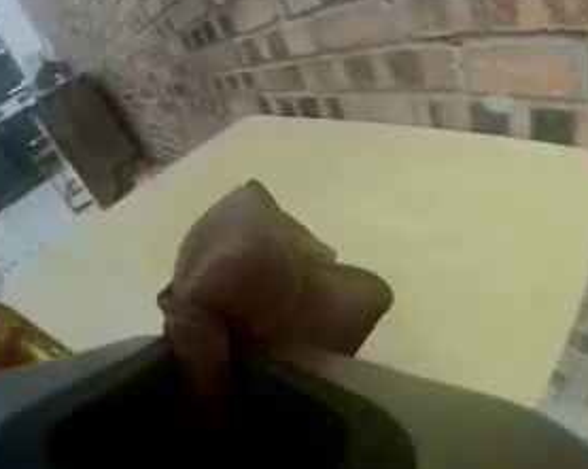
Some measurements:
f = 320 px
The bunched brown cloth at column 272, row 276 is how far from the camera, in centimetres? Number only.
10.5
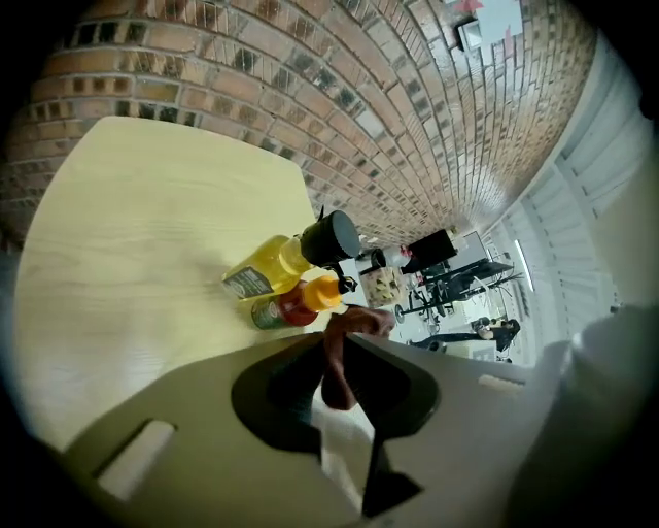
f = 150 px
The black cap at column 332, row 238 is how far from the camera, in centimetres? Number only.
8.9
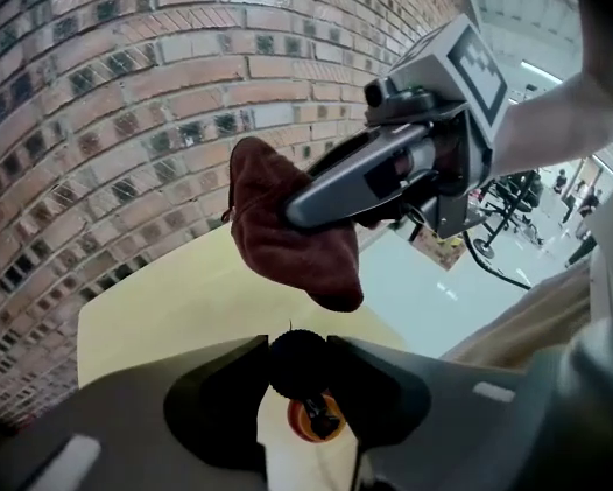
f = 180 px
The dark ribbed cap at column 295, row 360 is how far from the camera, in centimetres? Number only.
8.7
